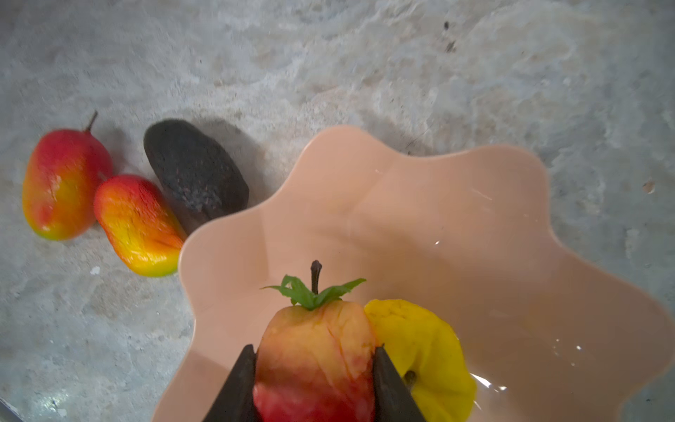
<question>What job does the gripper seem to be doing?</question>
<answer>It seems to be moving fruit into or out of a bowl.</answer>
<question>Has the fruit bowl seen at (438, 219) got more than 9 cm of space between it and the camera? Write 1 for yes and 0 for no.</question>
<answer>1</answer>
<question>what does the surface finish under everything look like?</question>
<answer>Mottled grey, like concrete or stone</answer>
<question>If you measured straight from the fruit bowl seen at (438, 219) to the point at (127, 182) with a ruler, what would you get (centimetres)? Reply in plain English.</question>
<answer>Straight-line distance, the fruit bowl seen at (438, 219) to the point at (127, 182): 23.2 cm.</answer>
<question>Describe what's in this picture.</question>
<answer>A gripper holds a red and peach fruit with green leaves over a wavy-edged pink bowl containing a yellow item, with two red-yellow fruits and a dark oval one on a mottled grey surface.</answer>
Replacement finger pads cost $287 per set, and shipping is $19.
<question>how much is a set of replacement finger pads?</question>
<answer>A set of replacement finger pads costs $287.</answer>
